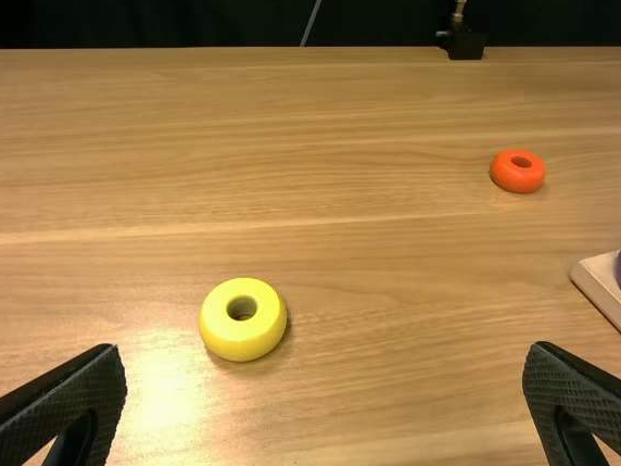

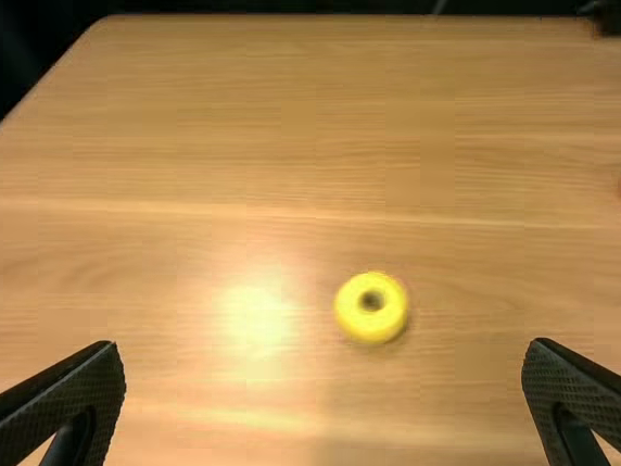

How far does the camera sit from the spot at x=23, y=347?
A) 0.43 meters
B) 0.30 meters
B
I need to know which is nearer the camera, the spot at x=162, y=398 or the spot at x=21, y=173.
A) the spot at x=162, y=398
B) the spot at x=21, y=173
A
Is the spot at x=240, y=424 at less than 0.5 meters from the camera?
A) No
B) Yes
B
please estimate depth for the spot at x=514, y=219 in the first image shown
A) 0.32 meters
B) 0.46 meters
A
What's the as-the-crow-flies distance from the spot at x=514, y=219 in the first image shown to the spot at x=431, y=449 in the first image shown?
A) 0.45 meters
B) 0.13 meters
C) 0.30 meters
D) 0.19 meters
D
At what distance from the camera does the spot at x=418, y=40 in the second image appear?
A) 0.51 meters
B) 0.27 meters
A
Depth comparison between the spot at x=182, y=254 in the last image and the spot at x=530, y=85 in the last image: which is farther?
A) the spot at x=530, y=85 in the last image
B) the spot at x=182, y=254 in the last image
A
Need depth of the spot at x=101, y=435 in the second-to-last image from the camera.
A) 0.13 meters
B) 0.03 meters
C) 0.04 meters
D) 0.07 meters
D
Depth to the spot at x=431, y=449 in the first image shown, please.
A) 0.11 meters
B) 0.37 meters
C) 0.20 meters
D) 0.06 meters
C
